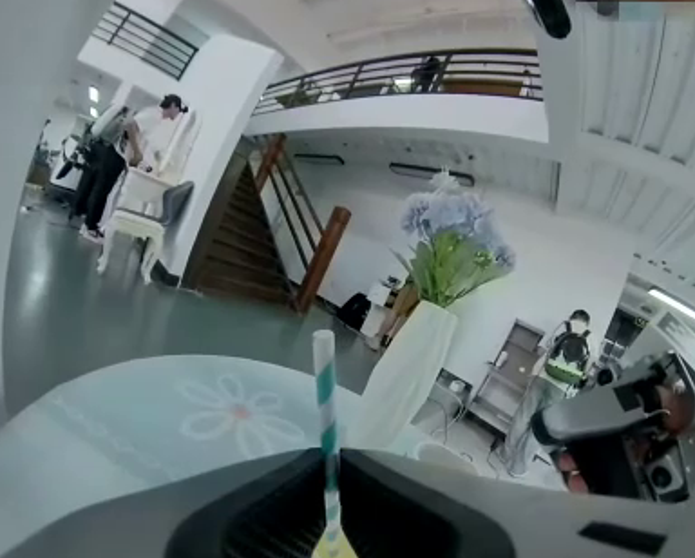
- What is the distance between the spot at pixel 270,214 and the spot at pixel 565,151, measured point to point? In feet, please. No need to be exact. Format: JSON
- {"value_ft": 12}
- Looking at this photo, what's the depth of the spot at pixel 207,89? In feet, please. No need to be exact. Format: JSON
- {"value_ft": 8}
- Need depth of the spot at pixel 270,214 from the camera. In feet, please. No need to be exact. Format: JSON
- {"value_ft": 13}
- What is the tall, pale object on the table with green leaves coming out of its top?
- It is a vase holding blue flowers.
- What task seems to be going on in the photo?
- Handling a striped straw
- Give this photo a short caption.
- Gripper at a table with flowers
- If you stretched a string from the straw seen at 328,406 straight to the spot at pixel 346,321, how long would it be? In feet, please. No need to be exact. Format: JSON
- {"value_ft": 12}
